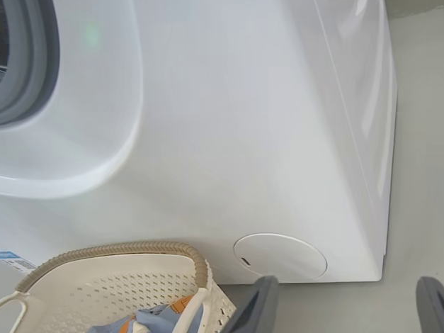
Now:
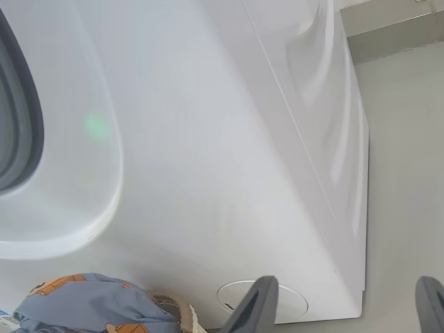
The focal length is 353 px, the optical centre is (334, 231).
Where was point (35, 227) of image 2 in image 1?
[45, 165]
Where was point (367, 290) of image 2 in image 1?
[387, 256]
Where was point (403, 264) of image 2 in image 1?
[426, 232]
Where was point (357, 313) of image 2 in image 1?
[377, 277]
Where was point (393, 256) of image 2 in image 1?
[415, 223]
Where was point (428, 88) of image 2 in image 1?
out of view
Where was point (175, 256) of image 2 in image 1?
[191, 204]
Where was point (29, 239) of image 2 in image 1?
[39, 177]
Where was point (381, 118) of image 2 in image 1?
[410, 78]
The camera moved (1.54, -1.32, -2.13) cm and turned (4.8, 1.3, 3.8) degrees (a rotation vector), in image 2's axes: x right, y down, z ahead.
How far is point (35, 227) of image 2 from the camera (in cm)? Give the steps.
Match in image 1: (45, 165)
Lens distortion: too large to triangulate
Depth ≈ 35.3 cm
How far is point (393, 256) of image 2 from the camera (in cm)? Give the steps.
Match in image 1: (415, 223)
Lens distortion: small
Without the rotation = (415, 223) rotated by (-4.8, -1.3, -3.8) degrees = (407, 247)
Parallax in x = 407 - 393 = 14 px
Pixels from centre = 407 - 334 = 73 px
Depth = (focal length * move right - pixels from centre * move ahead) / parallax = (353 * 1.54 - 73 * (-2.13)) / 14 = (543.62 - (-155.49)) / 14 = 699.11 / 14 = 49.9 cm
